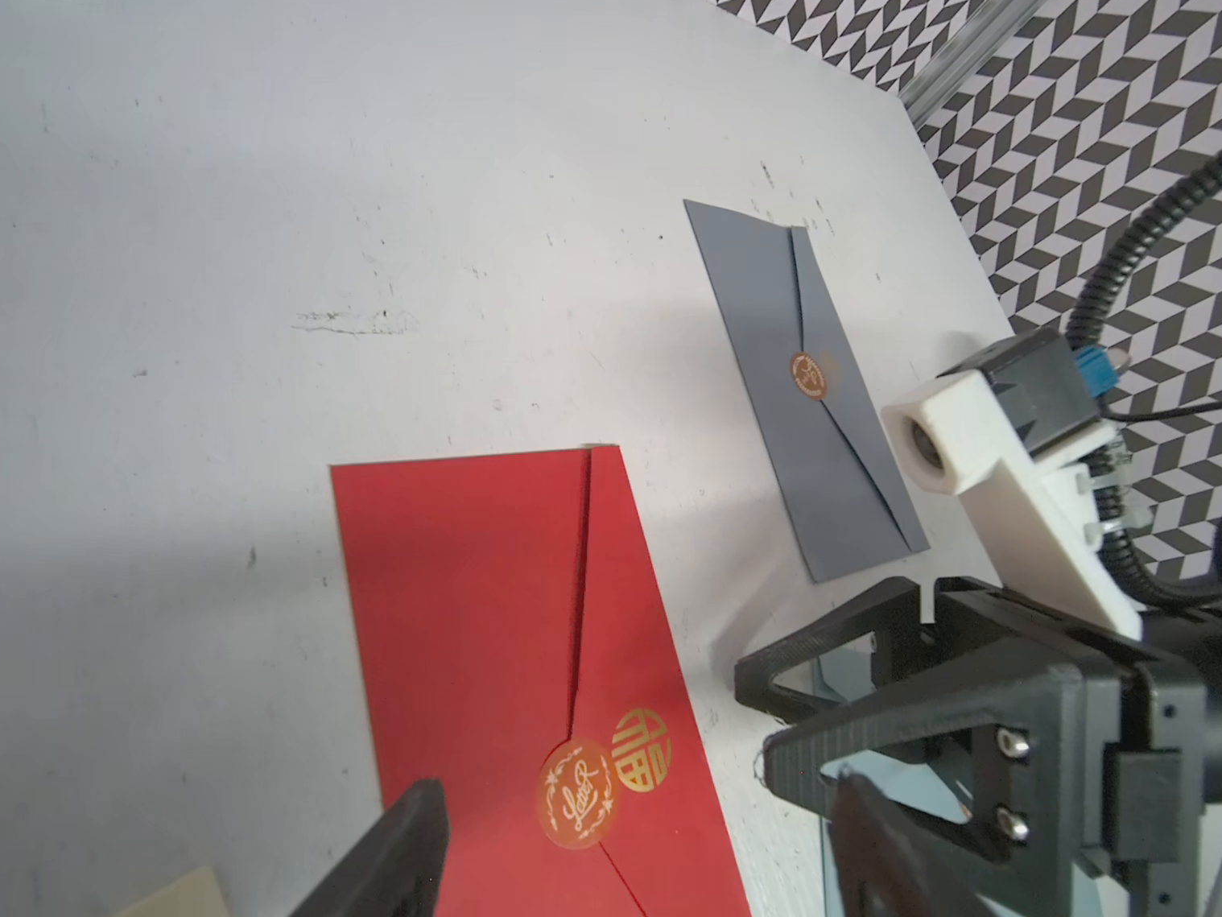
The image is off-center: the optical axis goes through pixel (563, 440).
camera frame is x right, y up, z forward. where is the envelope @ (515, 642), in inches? (-1.3, -2.1, 7.5)
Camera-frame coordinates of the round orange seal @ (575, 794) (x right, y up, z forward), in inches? (-0.5, -3.9, 7.2)
